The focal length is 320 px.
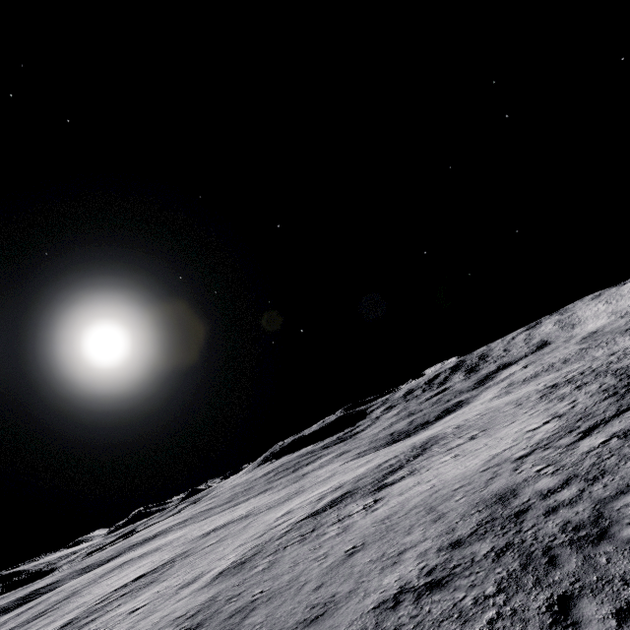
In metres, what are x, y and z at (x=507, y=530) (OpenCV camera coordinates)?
(5.77, 6.45, 9.45)

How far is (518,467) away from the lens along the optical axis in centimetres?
1366

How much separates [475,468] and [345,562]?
8168 millimetres

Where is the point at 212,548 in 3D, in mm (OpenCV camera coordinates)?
(-8970, 20387, 27469)

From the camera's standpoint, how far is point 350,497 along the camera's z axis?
73.5 feet

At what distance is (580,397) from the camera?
20.6 metres

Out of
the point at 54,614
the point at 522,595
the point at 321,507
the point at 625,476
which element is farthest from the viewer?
the point at 54,614

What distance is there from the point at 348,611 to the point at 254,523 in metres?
24.8

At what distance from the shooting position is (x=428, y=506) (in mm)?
13969

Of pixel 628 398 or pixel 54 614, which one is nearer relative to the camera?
pixel 628 398

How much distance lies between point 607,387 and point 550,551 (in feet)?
57.6

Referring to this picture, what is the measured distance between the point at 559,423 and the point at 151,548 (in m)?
59.8

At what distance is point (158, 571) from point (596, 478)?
34.6 meters

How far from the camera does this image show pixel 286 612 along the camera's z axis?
10719 mm

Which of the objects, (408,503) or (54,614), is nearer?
(408,503)

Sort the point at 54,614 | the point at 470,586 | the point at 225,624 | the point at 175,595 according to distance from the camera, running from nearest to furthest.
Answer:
the point at 470,586
the point at 225,624
the point at 175,595
the point at 54,614

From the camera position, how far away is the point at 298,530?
2038 centimetres

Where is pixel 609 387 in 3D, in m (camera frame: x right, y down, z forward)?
(18.37, 4.51, 19.62)

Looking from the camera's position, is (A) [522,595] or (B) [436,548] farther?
(B) [436,548]

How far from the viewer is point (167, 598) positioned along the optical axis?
63.1 ft

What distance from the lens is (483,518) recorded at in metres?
10.8

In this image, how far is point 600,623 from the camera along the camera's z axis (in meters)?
5.55

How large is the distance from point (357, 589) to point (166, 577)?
903 inches
